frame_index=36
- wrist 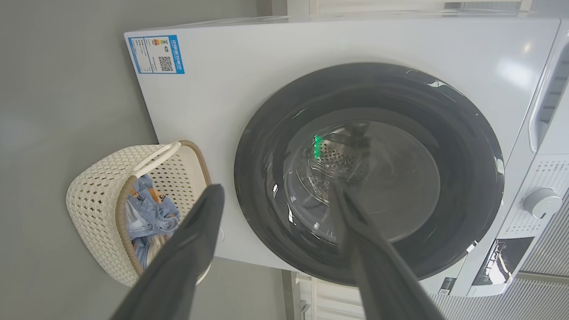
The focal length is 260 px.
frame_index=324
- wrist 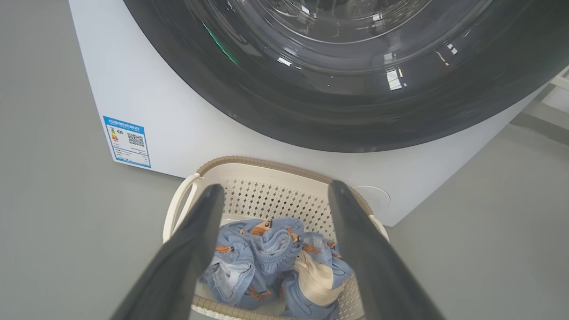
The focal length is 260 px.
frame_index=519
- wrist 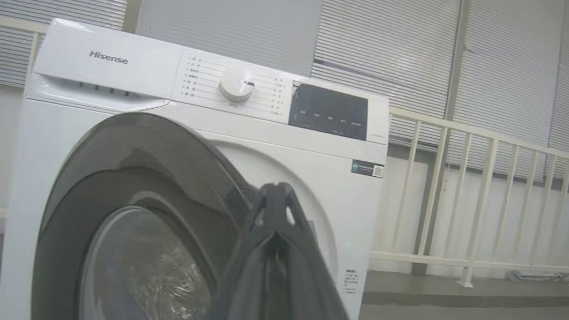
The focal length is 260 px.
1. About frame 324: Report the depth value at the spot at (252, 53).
0.297 m
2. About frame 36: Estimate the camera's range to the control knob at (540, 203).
0.442 m
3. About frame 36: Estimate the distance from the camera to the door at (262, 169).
0.508 m
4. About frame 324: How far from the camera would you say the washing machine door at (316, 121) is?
0.334 m
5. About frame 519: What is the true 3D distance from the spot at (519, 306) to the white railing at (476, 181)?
0.743 m
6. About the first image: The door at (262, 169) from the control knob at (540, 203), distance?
0.482 m
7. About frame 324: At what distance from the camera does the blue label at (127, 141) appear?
0.433 m
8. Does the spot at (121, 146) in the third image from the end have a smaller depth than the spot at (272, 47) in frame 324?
no
